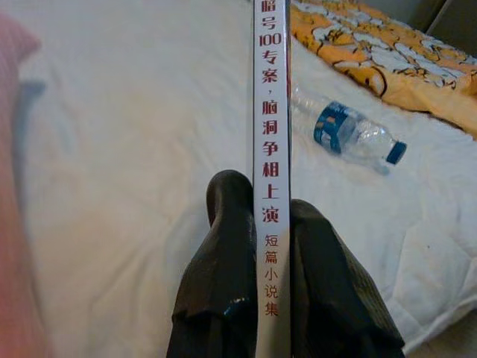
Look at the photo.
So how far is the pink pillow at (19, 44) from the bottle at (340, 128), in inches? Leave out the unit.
14.4
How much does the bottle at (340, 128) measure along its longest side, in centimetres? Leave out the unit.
17.6
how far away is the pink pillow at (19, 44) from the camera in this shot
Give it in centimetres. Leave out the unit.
28.3
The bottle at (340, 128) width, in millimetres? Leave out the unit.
64
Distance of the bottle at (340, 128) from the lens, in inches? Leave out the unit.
16.0
